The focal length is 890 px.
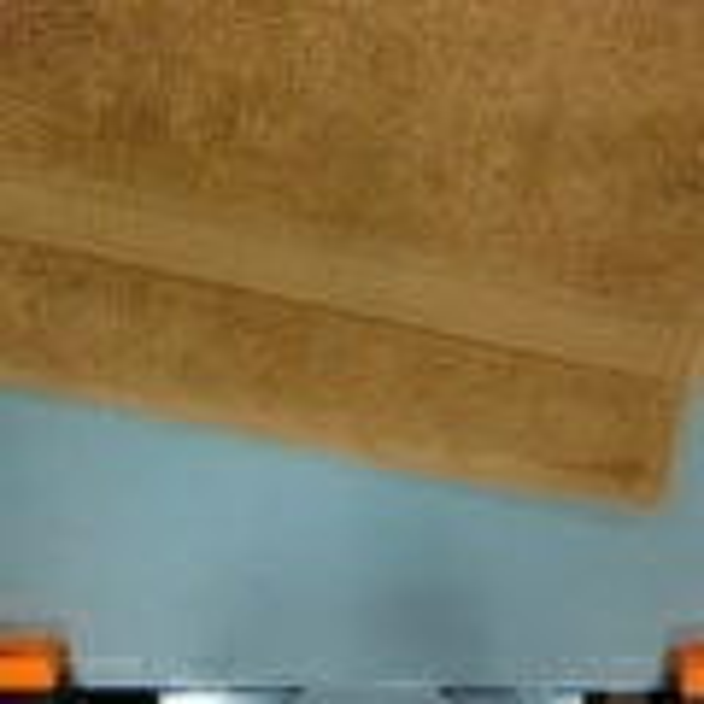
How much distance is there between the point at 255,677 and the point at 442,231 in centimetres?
20.9

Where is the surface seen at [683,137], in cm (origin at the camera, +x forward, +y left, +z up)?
(28.8, -9.7, 7.8)

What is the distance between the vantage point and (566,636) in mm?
374

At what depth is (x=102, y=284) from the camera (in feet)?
1.032

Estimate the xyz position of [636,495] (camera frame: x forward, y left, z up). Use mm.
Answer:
(342, -98, -44)

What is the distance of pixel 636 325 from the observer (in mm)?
313

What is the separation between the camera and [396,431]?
0.334 metres

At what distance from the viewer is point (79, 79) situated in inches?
11.34

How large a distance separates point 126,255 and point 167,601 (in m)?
0.148

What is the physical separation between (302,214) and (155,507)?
0.135 metres

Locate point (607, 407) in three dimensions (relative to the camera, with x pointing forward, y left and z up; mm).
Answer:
(327, -83, -10)

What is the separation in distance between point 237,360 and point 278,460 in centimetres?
4.7

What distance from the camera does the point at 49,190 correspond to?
0.302 meters

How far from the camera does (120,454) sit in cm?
34.7

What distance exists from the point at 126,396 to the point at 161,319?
0.113 ft

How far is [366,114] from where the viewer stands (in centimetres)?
29.0

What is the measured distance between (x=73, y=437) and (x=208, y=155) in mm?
124

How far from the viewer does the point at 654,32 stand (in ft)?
0.908
